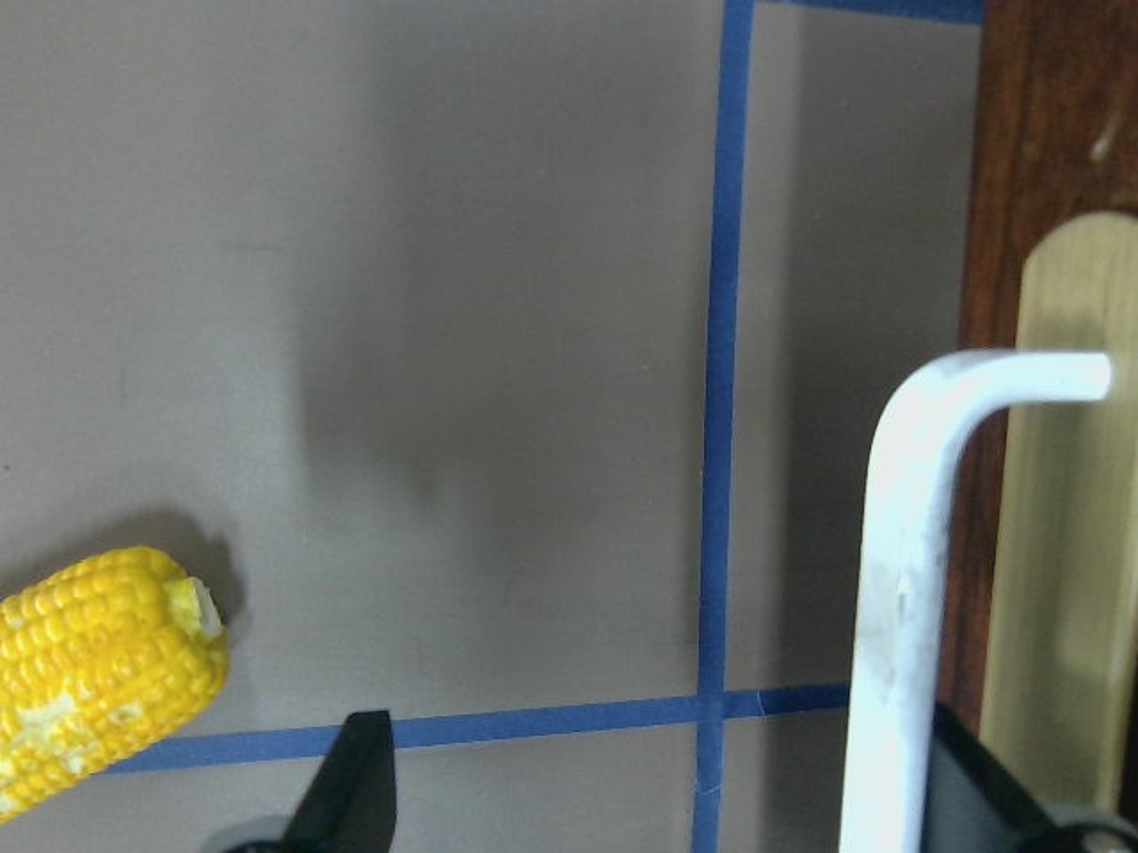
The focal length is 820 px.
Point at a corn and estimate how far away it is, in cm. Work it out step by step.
Pixel: (112, 647)
Opposite edges: (39, 584), (129, 753)
Apparent size = √((129 − 39)² + (753 − 584)²) = 191 px
Real size ≈ 4.9 cm
Distance = focal length × real size ÷ apparent size = 820 × 4.9 ÷ 191 = 21.0 cm
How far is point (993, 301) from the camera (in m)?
0.164
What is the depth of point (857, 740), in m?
0.137
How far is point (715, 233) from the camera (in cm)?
26.7
